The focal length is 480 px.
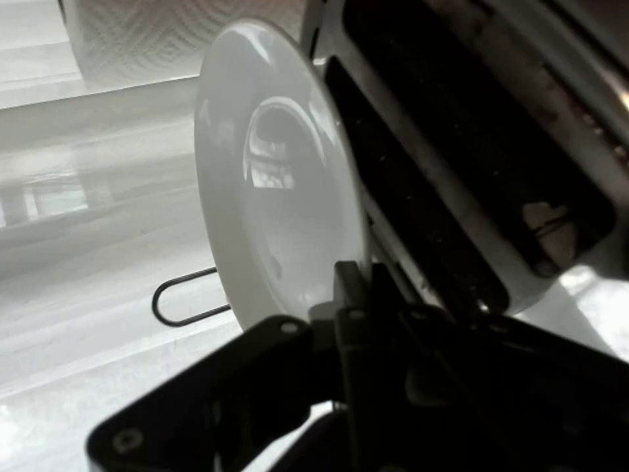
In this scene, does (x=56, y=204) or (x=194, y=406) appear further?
(x=56, y=204)

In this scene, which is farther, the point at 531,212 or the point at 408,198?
the point at 408,198

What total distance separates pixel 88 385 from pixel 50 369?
5.1 cm

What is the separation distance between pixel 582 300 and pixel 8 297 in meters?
0.628

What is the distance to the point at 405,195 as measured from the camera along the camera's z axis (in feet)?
0.655

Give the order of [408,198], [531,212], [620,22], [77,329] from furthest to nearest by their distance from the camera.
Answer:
[77,329] > [408,198] > [531,212] > [620,22]

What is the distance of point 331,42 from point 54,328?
0.528 m

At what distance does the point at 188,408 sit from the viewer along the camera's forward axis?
0.296ft

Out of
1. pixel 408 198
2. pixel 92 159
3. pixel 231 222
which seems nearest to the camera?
pixel 408 198

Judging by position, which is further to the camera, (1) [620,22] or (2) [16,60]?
(2) [16,60]

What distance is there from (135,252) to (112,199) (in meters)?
0.088

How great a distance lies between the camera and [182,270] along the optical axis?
636 millimetres

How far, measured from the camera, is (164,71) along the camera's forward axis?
306 mm

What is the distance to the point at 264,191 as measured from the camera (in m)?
0.242

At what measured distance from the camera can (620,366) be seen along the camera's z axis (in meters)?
0.111

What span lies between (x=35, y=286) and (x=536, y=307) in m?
0.599

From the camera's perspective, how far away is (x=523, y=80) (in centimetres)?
14.4

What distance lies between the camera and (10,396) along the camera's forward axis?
560 mm

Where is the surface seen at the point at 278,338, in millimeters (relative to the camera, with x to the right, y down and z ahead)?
(-9, 25, 115)

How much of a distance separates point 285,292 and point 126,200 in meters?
0.486

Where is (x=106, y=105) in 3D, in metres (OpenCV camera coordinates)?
(-0.310, -0.195, 0.695)

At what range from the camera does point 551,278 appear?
0.160 m

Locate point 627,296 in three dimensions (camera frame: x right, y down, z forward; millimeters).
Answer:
(85, 17, 139)
